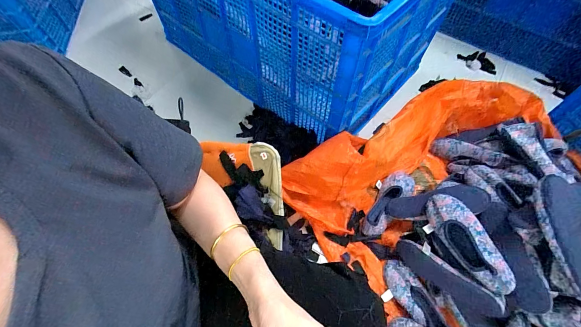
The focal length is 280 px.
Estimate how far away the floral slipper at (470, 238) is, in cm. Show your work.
Edges: (432, 196), (511, 292)
Actual span parallel to the image plane ≈ 31.6 cm
Span in the image = √((511 - 432)² + (292 - 196)²) = 124 px
Depth = focal length · actual span / span in the image = 280 · 31.6 / 124 = 71.4 cm
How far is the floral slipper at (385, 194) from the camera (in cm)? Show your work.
Edges: (409, 174), (362, 232)
Actual span parallel to the image plane ≈ 23.2 cm
Span in the image = √((409 - 362)² + (232 - 174)²) = 75 px
Depth = focal length · actual span / span in the image = 280 · 23.2 / 75 = 86.6 cm
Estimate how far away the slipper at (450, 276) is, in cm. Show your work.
Edges: (396, 248), (504, 316)
Actual span parallel to the image plane ≈ 33.6 cm
Span in the image = √((504 - 396)² + (316 - 248)²) = 128 px
Depth = focal length · actual span / span in the image = 280 · 33.6 / 128 = 73.5 cm
